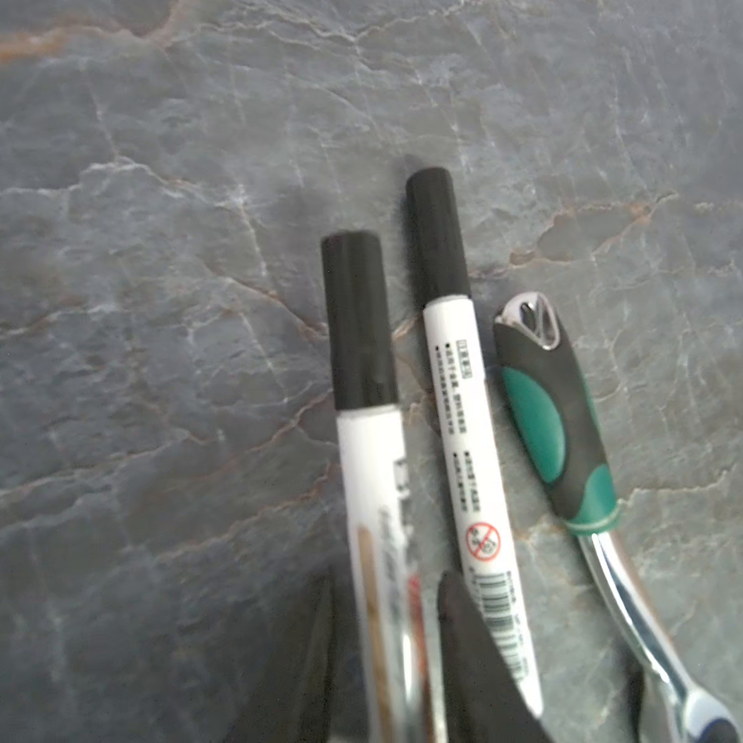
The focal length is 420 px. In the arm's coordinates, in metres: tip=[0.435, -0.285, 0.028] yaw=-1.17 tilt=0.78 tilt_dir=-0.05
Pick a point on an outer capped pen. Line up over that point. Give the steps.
Outer capped pen: pixel (367, 462)
Where the gripper would land: (373, 601)
Offset right in the picture ≈ -0.006 m
Offset up in the picture ≈ 0.029 m
Picture right, in the arm's axes = (cos(yaw), sin(yaw)) = (cos(-1.17), sin(-1.17)) = (0.390, -0.921)
Picture up, in the arm's axes = (-sin(yaw), cos(yaw)) = (0.921, 0.390)
Move = offset right × picture right + offset up × picture up = -0.006 × (0.390, -0.921) + 0.029 × (0.921, 0.390) = (0.024, 0.017) m
Target = tip + move = (0.435, -0.285) + (0.024, 0.017) = (0.459, -0.268) m
Length of the move = √(0.024² + 0.017²) = 0.029 m
Lined up to begin with (within 0.02 m)? 0.029 ≥ 0.02, so no
